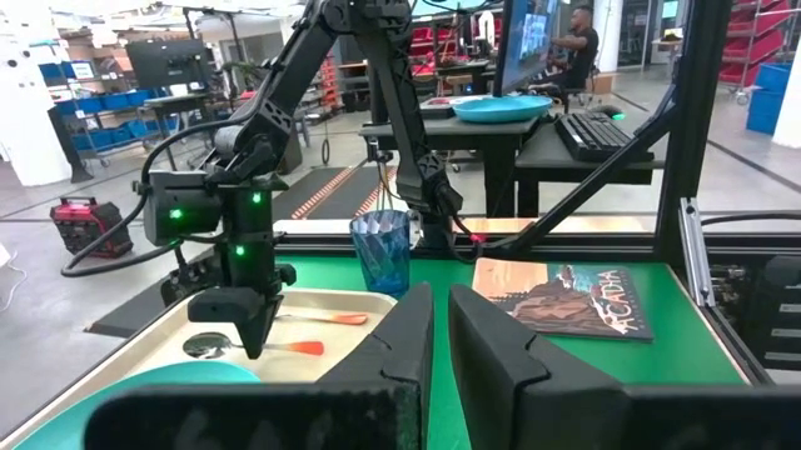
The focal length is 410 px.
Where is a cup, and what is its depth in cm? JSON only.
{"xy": [379, 226], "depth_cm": 61.9}
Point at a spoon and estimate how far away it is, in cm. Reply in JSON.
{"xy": [207, 345], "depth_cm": 52.1}
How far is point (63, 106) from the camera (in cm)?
483.3
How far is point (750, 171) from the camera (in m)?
3.167
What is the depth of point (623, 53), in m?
4.824
